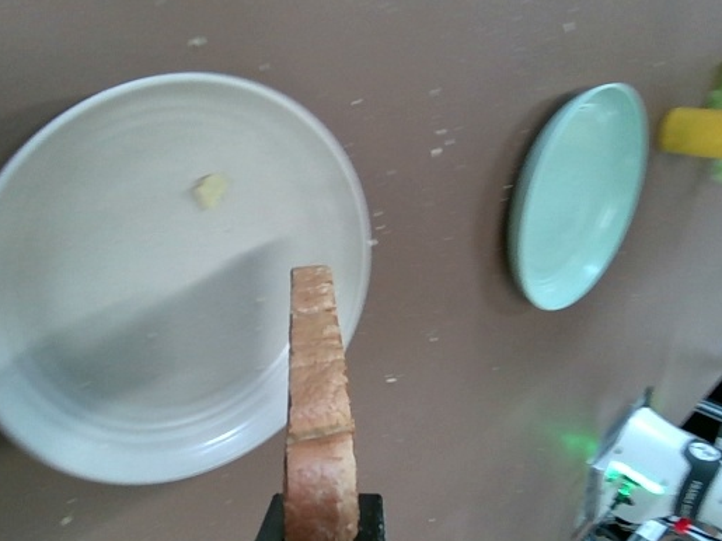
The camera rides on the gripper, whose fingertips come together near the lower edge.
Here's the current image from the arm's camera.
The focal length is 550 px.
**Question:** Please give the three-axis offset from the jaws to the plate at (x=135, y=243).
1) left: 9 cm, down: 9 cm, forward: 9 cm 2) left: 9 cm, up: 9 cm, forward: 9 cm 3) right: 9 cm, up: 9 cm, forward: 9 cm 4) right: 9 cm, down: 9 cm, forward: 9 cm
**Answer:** 2

